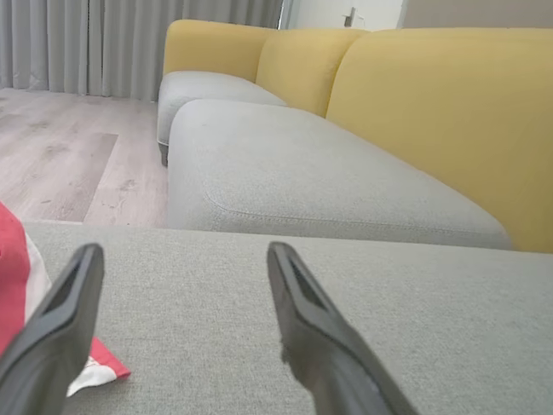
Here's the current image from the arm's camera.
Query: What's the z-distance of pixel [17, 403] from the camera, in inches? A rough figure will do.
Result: 2in
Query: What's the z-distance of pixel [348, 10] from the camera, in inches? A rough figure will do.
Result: 93in
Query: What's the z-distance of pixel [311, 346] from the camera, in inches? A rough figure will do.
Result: 3in
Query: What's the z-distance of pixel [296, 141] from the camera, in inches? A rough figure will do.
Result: 40in
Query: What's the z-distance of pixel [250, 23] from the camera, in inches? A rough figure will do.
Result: 141in
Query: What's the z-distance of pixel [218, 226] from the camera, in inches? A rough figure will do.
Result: 25in
